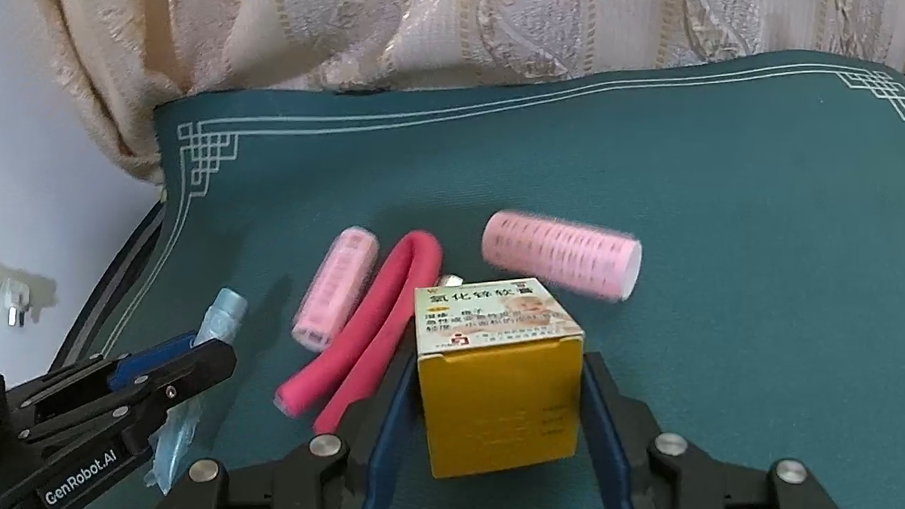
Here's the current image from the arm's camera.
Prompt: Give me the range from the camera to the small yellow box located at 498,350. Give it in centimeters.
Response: I'd estimate 10.1 centimeters.

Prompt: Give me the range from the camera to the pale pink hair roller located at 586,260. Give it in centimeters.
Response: I'd estimate 17.2 centimeters.

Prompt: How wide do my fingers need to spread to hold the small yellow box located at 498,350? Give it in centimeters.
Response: 4.1 centimeters wide.

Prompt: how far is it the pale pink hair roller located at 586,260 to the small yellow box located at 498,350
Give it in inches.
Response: 3.3 inches

